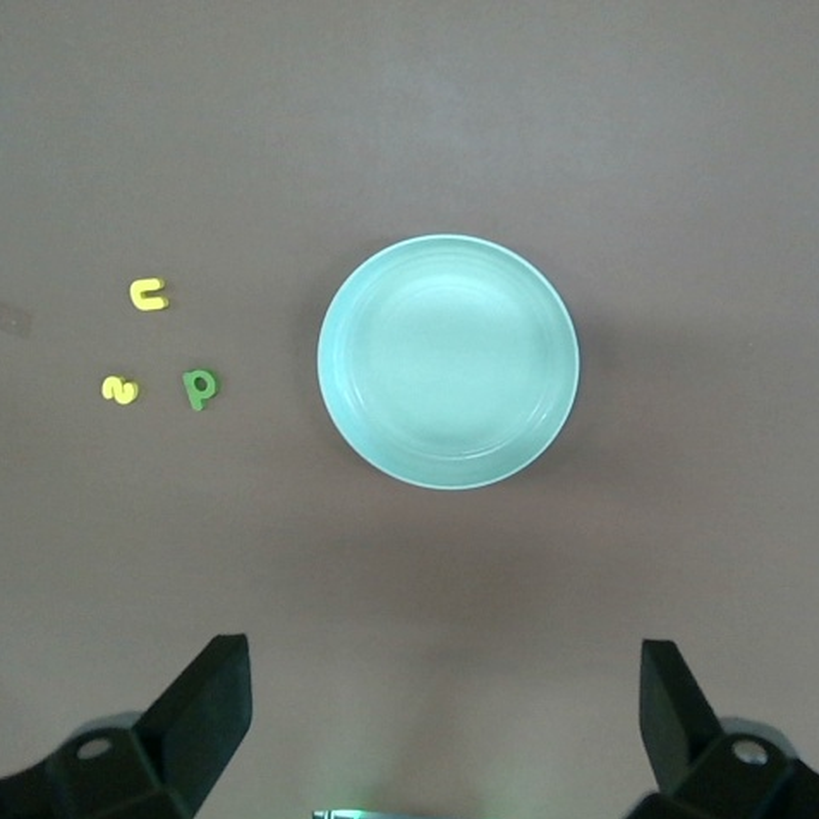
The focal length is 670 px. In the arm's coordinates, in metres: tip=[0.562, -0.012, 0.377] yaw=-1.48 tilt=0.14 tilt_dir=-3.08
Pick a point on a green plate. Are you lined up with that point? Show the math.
Green plate: at (447, 364)
Spot straight below the gripper: (478, 368)
Offset right in the image ≈ -0.024 m
Offset up in the image ≈ 0.003 m
Image right, in the arm's axes = (cos(yaw), sin(yaw)) = (cos(-1.48), sin(-1.48)) = (0.091, -0.996)
Image up, in the arm's axes = (-sin(yaw), cos(yaw)) = (0.996, 0.091)
Move = offset right · image right + offset up · image up = -0.024 · (0.091, -0.996) + 0.003 · (0.996, 0.091) = (0.001, 0.024) m
Target = tip + move = (0.562, -0.012) + (0.001, 0.024) = (0.563, 0.012) m
Length of the move = √(0.001² + 0.024²) = 0.024 m
Lined up (within 0.02 m)? 0.024 ≥ 0.02, so no
